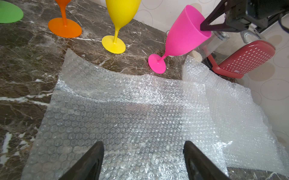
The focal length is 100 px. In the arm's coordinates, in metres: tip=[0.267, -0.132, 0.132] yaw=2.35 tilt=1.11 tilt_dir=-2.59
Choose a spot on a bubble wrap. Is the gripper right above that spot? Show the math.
Bubble wrap: pixel (125, 117)
Spot straight below the gripper: (115, 154)
Gap right in the image ≈ 0.011 m
Gap up in the image ≈ 0.069 m
Image right, in the arm's axes = (cos(yaw), sin(yaw)) = (cos(2.35), sin(2.35)) = (-0.703, 0.711)
Image up, in the arm's axes = (-sin(yaw), cos(yaw)) = (-0.711, -0.703)
Move = gap right × image right + gap up × image up = 0.011 × (-0.703, 0.711) + 0.069 × (-0.711, -0.703) = (-0.057, -0.041) m
New position = tip + move = (0.267, -0.132) + (-0.057, -0.041) = (0.210, -0.173) m
Length of the move = √((-0.057)² + (-0.041)²) = 0.070 m
Lined up (within 0.02 m)? 0.070 ≥ 0.02, so no
